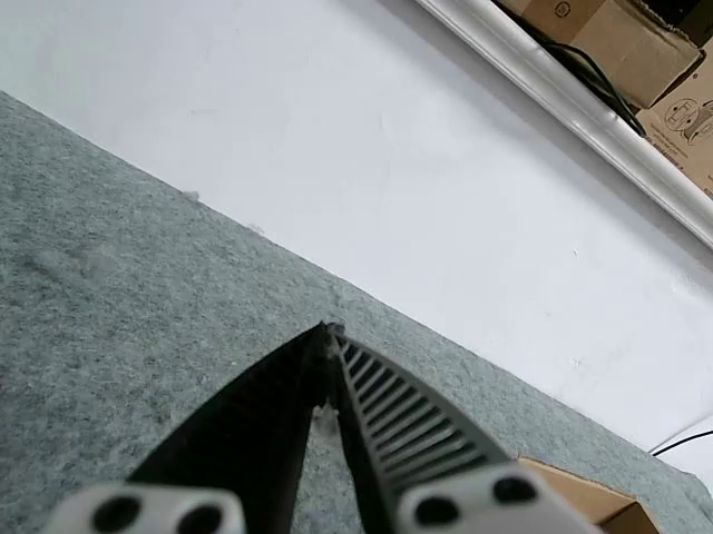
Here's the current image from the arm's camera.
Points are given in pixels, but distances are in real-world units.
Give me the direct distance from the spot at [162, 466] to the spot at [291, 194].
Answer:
37.7 centimeters.
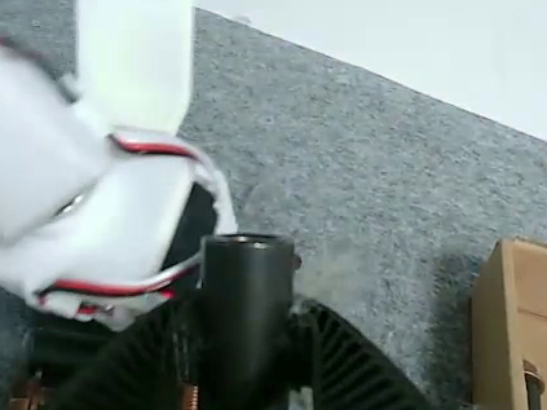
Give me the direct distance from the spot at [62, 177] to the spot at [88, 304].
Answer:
4.2 centimeters.
